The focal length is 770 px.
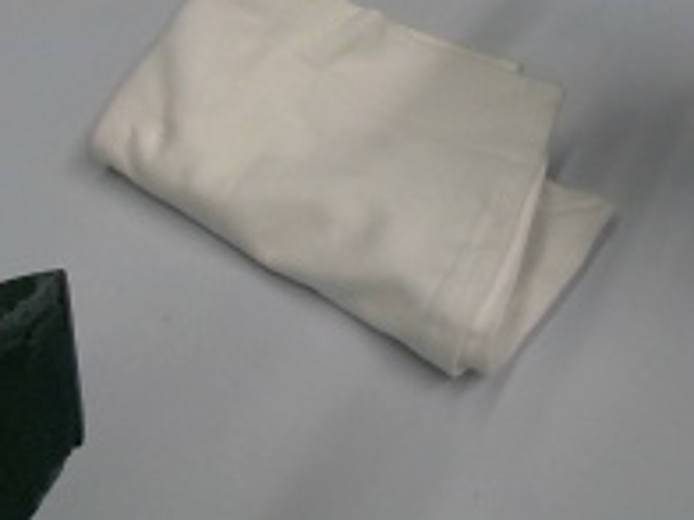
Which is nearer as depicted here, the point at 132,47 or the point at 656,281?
the point at 656,281

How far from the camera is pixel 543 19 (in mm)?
448

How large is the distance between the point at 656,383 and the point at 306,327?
5.33 inches

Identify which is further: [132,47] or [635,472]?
[132,47]

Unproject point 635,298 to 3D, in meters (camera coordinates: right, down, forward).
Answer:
(0.120, 0.016, 0.316)

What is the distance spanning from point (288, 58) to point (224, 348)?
0.449 feet

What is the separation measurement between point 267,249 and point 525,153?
0.119 m

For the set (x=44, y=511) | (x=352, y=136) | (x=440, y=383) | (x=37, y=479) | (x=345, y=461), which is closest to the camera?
(x=37, y=479)

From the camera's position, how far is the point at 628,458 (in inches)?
10.54

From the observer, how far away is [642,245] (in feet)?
1.104

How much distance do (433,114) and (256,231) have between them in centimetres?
9.9

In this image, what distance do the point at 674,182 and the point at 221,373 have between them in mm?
239

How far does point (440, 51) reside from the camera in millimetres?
355

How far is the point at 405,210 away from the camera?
29.5 centimetres

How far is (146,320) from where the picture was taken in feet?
0.922

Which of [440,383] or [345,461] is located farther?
[440,383]

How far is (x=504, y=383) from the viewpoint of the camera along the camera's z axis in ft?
0.924

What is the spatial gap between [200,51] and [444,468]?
19.5 cm

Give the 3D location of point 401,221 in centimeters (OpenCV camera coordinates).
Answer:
(2.1, -1.5, 29.0)

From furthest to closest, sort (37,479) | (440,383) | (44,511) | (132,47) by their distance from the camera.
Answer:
(132,47)
(440,383)
(44,511)
(37,479)

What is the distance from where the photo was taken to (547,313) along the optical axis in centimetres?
30.6

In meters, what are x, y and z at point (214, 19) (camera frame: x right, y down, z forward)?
(-0.057, -0.104, 0.331)

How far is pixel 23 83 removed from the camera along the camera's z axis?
1.167 ft
